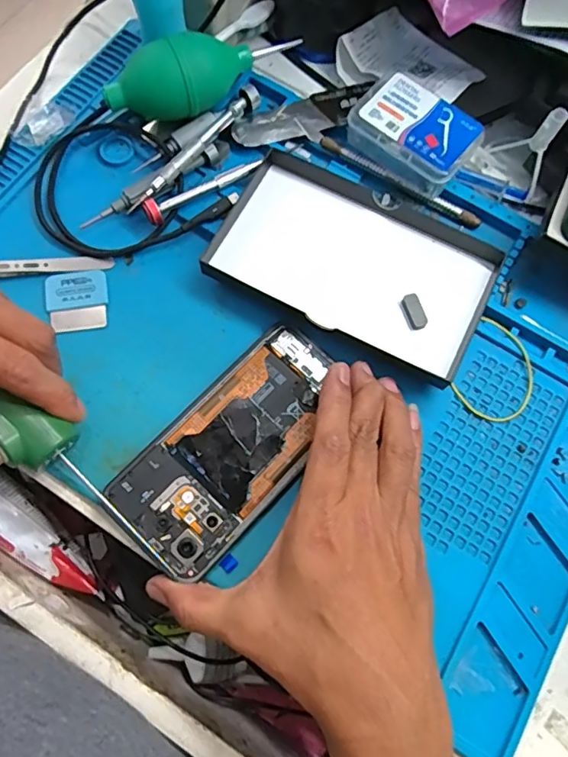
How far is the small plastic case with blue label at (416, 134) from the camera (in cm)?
35.7
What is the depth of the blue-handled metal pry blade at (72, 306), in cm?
34.3
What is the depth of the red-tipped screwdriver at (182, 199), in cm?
35.3
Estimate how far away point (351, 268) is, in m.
0.335
